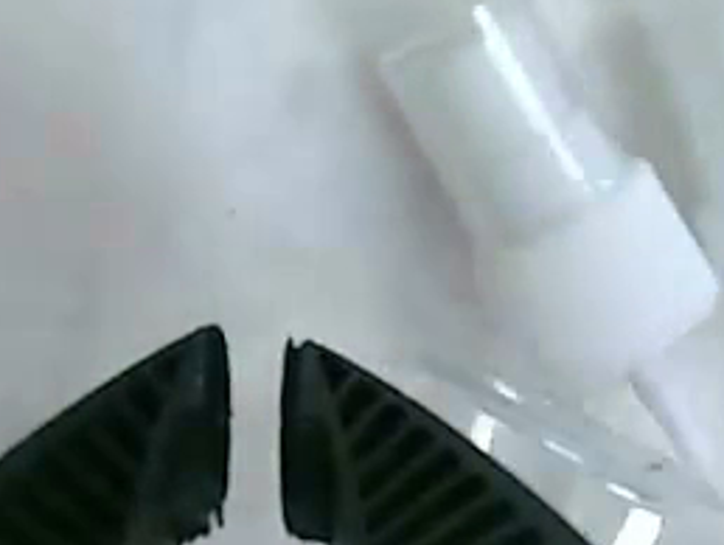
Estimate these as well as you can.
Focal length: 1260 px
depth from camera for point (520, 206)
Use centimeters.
Around 14.8 cm.
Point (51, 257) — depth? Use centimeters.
Close to 15.1 cm.
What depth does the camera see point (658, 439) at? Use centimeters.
Its depth is about 16.2 cm.
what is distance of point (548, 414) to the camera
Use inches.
The depth is 6.3 in.
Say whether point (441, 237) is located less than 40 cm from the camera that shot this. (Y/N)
Y
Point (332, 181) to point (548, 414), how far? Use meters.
Best guess: 0.040 m.
